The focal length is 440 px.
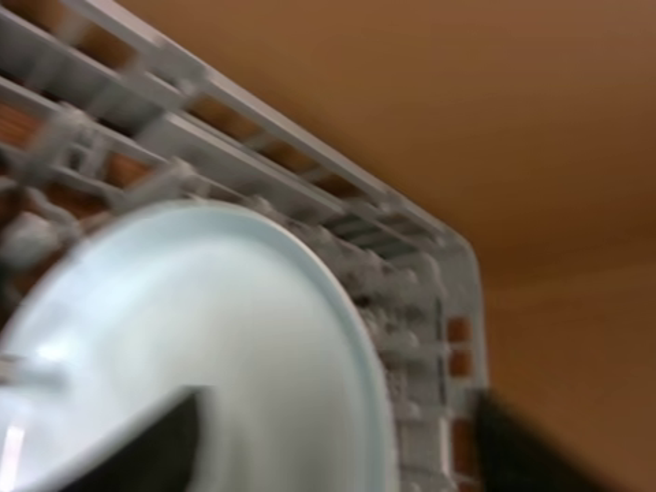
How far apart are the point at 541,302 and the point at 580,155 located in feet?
0.747

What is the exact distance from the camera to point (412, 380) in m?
0.424

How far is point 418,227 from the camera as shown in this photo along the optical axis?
40.3cm

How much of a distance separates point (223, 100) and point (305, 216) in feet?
0.429

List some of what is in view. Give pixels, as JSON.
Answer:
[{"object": "plate", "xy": [179, 343]}]

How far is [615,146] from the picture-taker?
325 mm

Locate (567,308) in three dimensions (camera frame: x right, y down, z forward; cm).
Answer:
(27.0, 7.0, 48.9)

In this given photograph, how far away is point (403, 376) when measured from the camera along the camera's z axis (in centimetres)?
42.6

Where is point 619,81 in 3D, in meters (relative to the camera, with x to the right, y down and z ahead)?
(0.183, -0.103, 0.270)

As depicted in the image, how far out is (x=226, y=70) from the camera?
0.261 meters

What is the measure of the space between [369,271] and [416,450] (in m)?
0.167

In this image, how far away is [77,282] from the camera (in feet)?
0.641

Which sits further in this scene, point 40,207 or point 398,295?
point 398,295

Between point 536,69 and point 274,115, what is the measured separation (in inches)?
6.34

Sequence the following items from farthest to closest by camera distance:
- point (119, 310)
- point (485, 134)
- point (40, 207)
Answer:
1. point (485, 134)
2. point (40, 207)
3. point (119, 310)

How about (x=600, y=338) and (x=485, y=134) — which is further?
(x=600, y=338)

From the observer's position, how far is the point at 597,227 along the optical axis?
431 mm

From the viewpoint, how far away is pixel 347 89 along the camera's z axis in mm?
275
